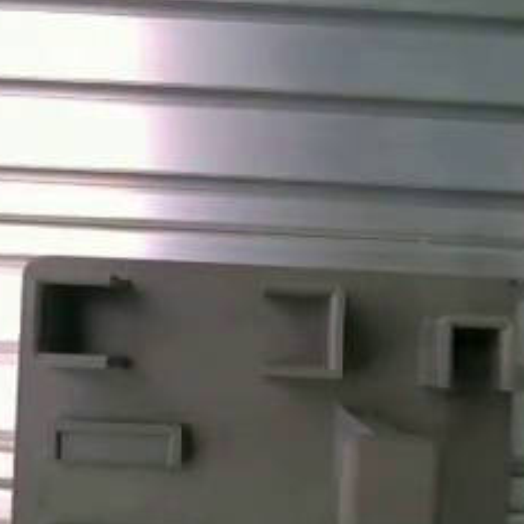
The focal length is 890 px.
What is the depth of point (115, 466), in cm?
39.0
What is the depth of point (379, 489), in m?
0.25
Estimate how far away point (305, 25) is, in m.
0.40
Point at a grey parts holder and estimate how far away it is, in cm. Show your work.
Position in the image: (231, 424)
Opposite edges: (13, 491), (505, 510)
Size in pixels = √((505 − 13)² + (510 − 491)²) = 492 px
Physical size ≈ 21.8 cm
Depth = focal length × physical size ÷ size in pixels = 890 × 21.8 ÷ 492 = 39.4 cm
